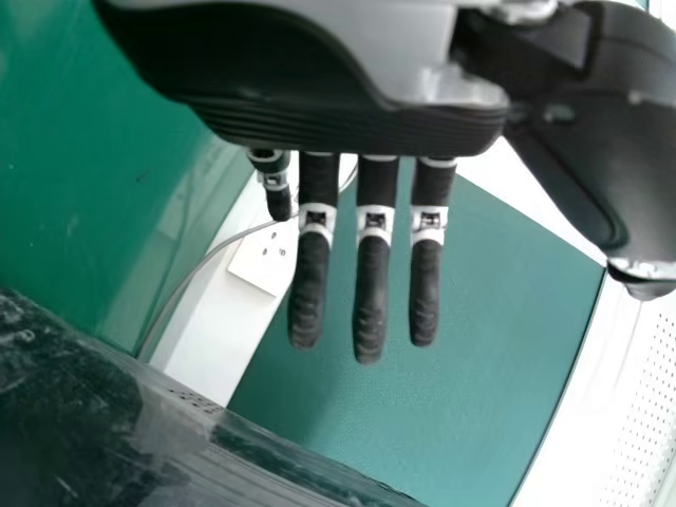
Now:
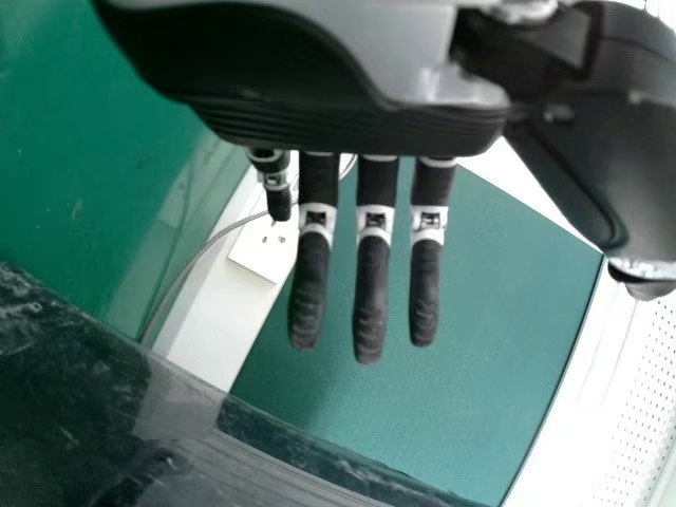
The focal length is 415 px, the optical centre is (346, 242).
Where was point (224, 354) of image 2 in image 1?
[222, 367]
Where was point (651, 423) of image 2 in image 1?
[651, 435]
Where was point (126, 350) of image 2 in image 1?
[123, 381]
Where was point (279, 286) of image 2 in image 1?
[279, 299]
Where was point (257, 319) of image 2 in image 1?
[256, 332]
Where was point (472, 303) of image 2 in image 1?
[474, 317]
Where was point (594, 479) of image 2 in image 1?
[594, 492]
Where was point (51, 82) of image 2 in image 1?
[43, 94]
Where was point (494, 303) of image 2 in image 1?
[497, 317]
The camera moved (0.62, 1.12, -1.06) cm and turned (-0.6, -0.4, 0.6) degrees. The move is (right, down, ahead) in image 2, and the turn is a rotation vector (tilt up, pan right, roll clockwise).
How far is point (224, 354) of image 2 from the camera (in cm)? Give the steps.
Same point in image 1: (222, 367)
Lens distortion: too large to triangulate
Depth ≈ 52.5 cm
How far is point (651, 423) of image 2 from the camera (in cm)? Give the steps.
Same point in image 1: (651, 435)
Lens distortion: too large to triangulate
Depth ≈ 57.7 cm
